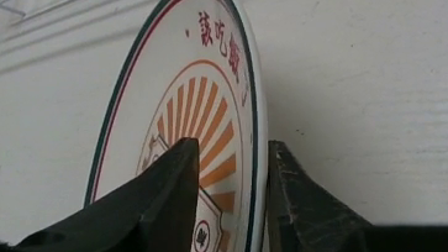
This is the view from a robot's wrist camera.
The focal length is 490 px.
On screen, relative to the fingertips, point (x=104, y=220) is lower.
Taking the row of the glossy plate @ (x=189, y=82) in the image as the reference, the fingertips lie below it.
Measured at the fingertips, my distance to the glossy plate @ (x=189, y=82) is 0.058 metres.
